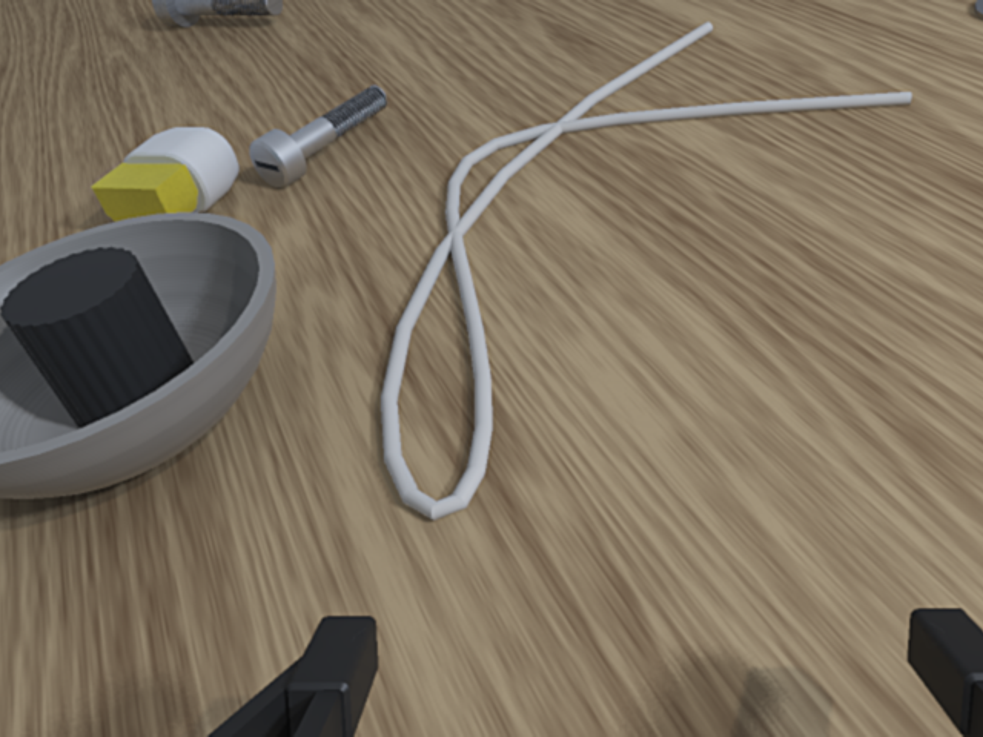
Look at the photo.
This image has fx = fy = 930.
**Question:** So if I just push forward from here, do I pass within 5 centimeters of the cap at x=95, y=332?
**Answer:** No

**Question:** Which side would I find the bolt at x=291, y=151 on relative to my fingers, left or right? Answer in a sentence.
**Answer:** From the hand's current position, the bolt at x=291, y=151 is to the left.

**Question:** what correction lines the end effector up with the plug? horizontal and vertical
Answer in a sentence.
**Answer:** Before approaching the plug, the arm must first move 11.2 centimeters to the left and 5.2 centimeters up.

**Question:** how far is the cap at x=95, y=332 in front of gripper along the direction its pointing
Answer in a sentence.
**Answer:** The fingertips would draw level with the cap at x=95, y=332 after a forward move of 7.6 centimeters.

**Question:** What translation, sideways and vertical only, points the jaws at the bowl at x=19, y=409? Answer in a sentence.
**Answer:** For a straight-on approach to the bowl, shift the end effector 12.2 centimeters to the left and 0.4 centimeters up.

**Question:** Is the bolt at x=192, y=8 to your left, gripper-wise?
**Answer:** Yes

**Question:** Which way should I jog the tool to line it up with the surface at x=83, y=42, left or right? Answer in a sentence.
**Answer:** Relative to my fingers, the surface at x=83, y=42 is on my left.

